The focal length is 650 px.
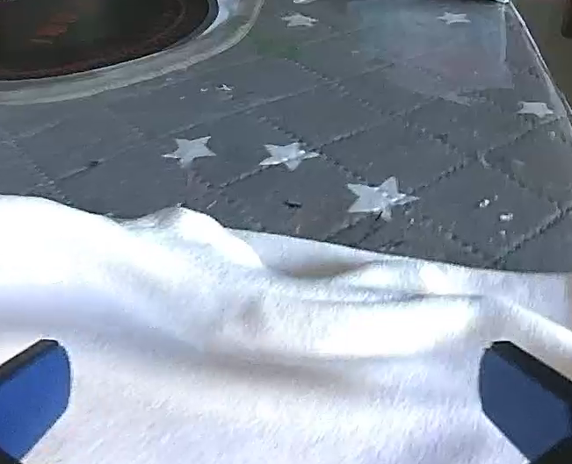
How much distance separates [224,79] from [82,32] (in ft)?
0.483

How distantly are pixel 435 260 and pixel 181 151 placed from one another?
0.436 ft

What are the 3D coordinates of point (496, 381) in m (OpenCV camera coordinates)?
(0.042, 0.030, 0.123)

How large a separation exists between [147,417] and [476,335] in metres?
0.097

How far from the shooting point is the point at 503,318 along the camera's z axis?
18.7 centimetres

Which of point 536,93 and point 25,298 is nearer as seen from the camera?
point 25,298

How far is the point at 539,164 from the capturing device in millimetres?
300

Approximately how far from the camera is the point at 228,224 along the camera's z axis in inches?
10.46

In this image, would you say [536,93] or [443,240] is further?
[536,93]

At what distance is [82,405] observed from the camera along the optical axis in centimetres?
17.0

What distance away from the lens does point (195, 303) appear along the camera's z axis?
199mm

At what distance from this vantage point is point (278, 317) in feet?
0.640

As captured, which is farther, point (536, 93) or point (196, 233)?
point (536, 93)

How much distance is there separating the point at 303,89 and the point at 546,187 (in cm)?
14.6

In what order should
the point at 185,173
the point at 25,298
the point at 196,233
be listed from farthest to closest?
the point at 185,173
the point at 196,233
the point at 25,298

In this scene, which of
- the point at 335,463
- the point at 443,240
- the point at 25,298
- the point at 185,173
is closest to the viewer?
the point at 335,463

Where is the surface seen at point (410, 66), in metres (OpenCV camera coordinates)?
(0.076, -0.100, 0.383)

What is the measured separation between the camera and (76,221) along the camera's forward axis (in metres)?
0.211

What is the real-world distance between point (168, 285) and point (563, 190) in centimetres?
18.8

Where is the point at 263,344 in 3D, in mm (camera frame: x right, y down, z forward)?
(-7, 33, 190)

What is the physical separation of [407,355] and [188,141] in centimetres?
17.5

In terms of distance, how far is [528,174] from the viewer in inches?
11.53

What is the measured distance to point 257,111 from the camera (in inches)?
13.28
